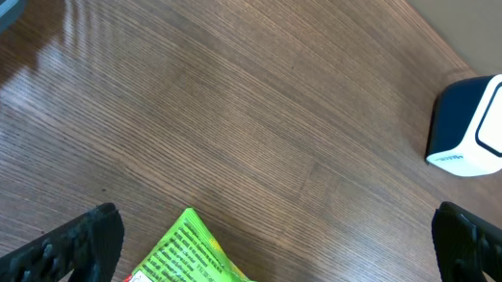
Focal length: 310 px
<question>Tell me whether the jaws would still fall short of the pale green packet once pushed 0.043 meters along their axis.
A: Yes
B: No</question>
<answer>A</answer>
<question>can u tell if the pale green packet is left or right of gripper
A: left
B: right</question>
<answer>A</answer>
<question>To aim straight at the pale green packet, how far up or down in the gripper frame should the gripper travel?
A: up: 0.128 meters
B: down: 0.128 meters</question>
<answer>B</answer>
